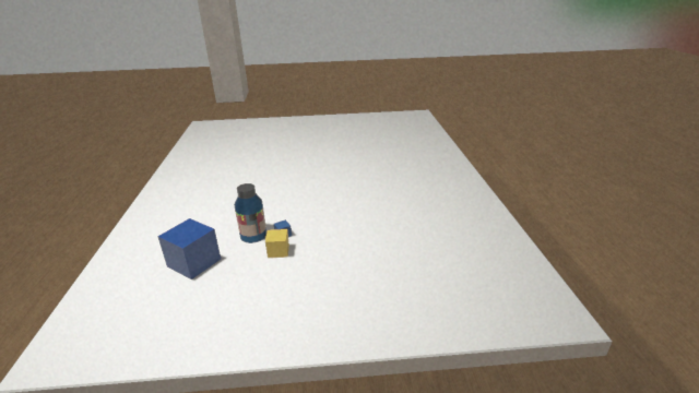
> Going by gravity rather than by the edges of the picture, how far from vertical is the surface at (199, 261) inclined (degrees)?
0
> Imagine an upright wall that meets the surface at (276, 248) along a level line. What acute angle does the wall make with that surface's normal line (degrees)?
90
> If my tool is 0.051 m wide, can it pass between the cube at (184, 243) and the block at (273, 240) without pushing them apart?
yes
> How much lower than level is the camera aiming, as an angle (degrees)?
30
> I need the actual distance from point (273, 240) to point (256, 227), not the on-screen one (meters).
0.057
